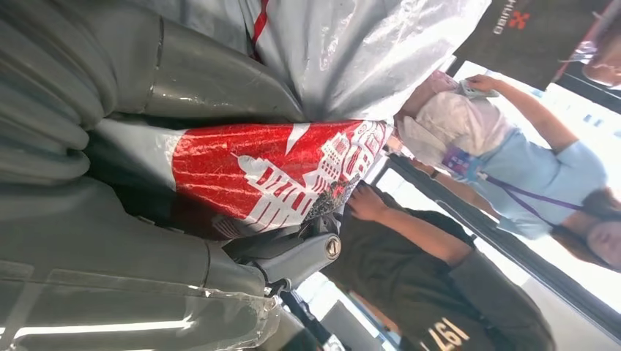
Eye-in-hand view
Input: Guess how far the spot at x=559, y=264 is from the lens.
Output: 203 centimeters
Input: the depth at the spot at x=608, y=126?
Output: 196 centimeters
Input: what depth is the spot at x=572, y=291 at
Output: 199 centimeters
